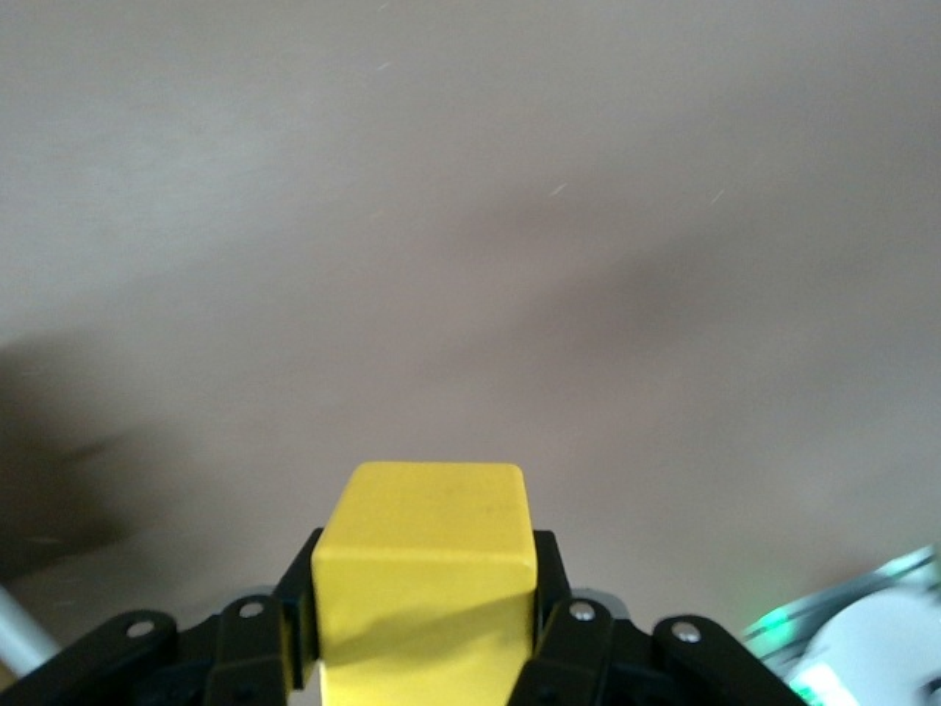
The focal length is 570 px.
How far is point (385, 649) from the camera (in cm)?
12.6
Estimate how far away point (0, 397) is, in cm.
42.4
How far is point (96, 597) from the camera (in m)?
0.49
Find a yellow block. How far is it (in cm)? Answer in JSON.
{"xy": [425, 565], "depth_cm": 12.1}
